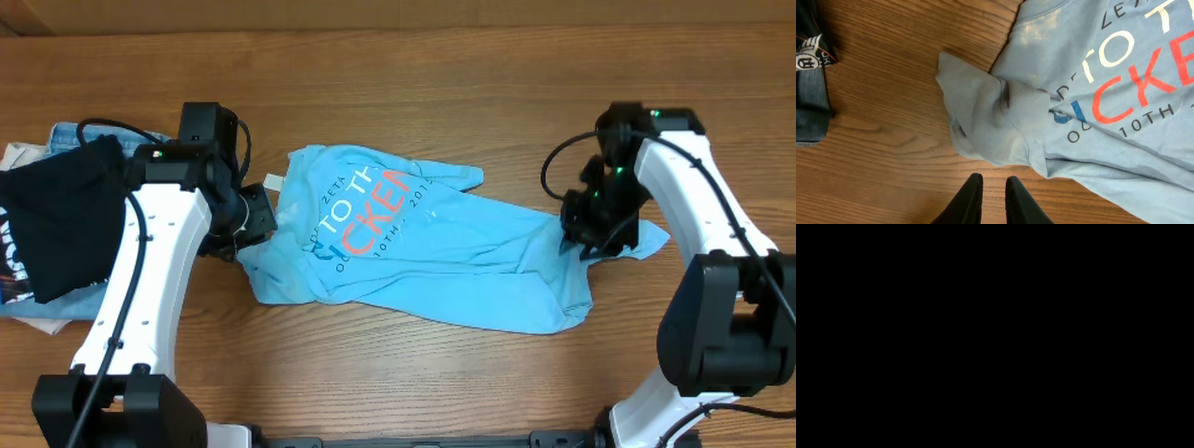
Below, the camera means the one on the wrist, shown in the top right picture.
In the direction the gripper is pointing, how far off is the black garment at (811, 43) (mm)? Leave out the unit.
102
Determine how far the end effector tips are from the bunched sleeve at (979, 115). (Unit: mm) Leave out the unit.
124
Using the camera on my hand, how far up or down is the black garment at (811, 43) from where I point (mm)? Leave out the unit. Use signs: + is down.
-50
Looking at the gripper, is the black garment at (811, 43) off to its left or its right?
left
